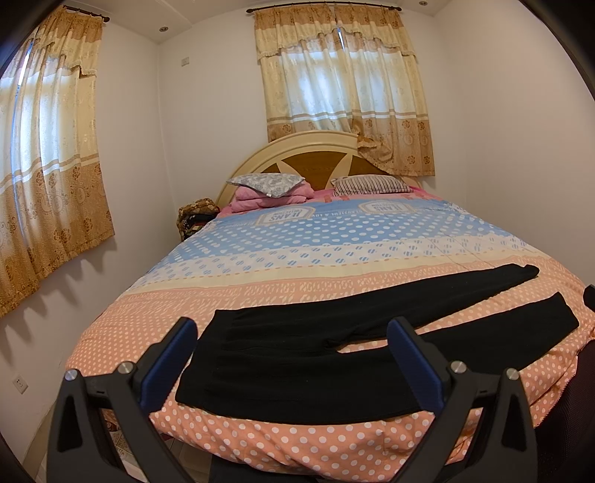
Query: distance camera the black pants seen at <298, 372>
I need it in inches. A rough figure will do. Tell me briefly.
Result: The range from the camera to the black pants seen at <298, 372> is 12 in.
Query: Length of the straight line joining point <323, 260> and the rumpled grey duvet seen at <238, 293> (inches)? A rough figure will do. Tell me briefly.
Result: There isn't a rumpled grey duvet in this view.
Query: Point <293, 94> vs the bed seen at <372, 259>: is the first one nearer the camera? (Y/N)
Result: N
